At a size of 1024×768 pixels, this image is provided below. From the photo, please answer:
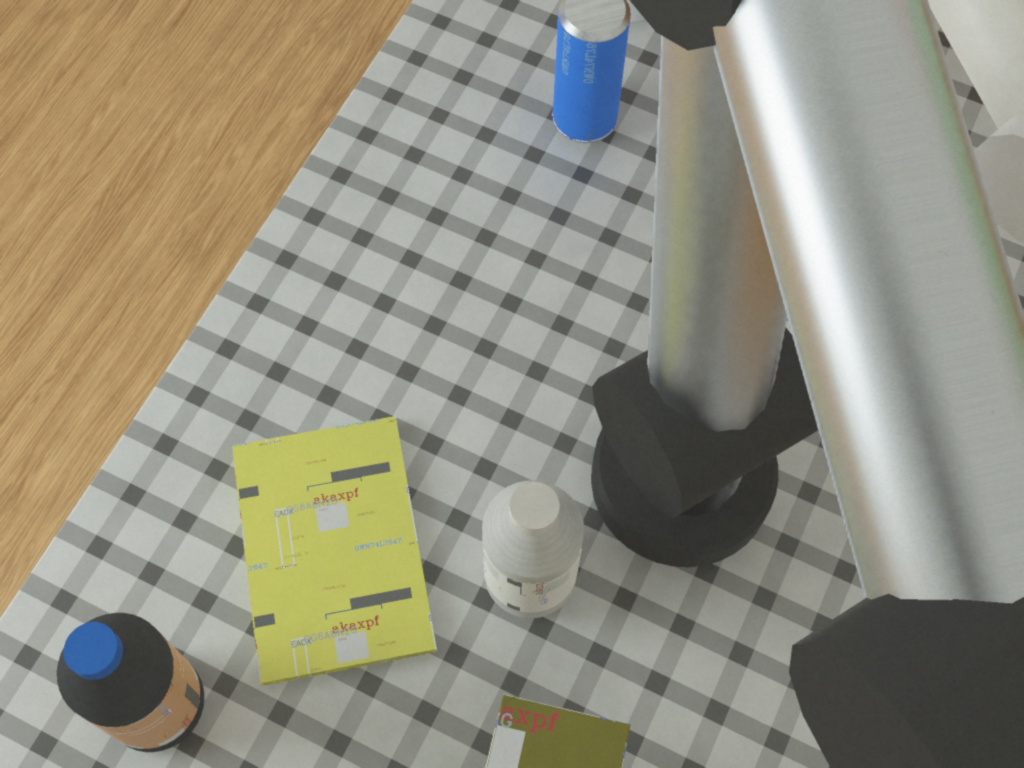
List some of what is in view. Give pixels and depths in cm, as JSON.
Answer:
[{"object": "book", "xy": [331, 551], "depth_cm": 91.8}, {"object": "bottle", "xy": [130, 682], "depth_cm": 76.6}]

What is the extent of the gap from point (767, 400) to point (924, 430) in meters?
0.36

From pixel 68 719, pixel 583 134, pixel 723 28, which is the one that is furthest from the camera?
pixel 583 134

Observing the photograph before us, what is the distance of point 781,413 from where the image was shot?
0.79 m

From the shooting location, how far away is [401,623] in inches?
35.33

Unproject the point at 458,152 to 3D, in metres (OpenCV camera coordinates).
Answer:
(-0.043, -0.187, 1.069)

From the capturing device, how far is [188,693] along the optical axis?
0.84m

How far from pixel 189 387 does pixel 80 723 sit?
250 mm

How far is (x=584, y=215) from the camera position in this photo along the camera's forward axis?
3.427ft

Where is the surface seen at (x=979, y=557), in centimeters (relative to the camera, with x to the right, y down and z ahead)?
(14.6, 5.4, 41.2)

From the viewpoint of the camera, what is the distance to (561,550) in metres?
0.82

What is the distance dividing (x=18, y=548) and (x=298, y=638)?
3.618ft

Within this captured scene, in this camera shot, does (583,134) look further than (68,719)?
Yes

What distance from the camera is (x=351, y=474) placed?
0.94 meters

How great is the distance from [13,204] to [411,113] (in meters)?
1.23

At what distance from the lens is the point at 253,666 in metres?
0.89

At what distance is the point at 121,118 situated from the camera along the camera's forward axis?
7.068 feet

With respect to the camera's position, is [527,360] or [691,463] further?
[527,360]
